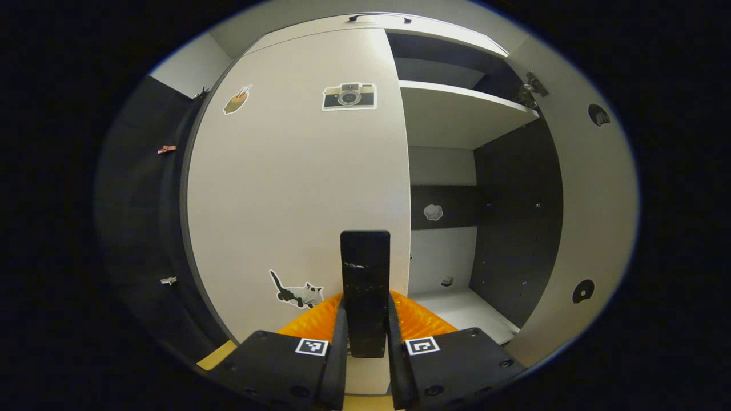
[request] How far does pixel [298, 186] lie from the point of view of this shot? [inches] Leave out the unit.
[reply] 5.6
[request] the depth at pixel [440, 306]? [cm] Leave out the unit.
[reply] 37.0
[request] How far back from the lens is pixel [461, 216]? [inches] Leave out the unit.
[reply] 18.0
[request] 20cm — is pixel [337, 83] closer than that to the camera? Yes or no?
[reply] yes
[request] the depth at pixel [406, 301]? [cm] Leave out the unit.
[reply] 11.8
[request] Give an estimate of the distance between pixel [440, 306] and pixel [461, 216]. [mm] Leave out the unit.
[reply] 272
